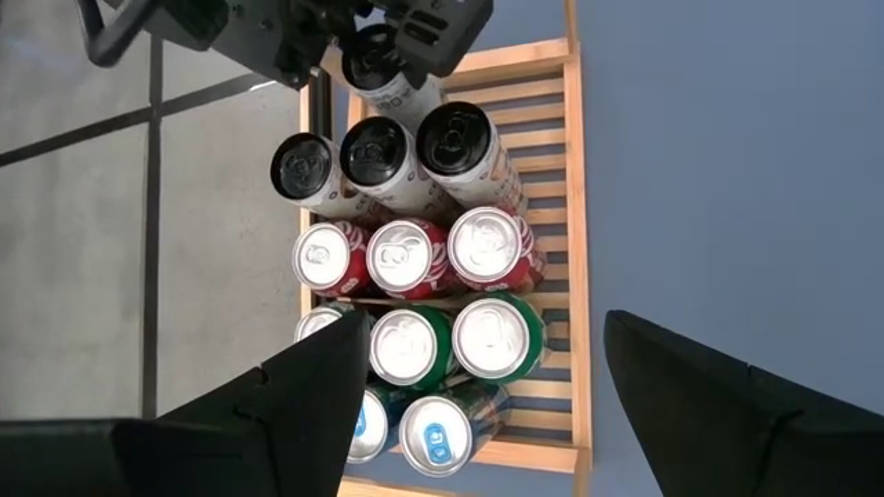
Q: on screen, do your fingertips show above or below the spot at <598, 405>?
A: above
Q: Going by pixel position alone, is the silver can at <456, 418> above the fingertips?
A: no
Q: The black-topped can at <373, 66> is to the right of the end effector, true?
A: no
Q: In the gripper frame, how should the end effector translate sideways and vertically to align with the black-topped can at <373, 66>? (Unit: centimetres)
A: left 6.2 centimetres; up 7.2 centimetres
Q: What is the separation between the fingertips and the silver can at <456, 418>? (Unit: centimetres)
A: 19.8 centimetres
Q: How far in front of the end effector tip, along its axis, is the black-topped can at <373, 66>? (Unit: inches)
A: 9.7 inches
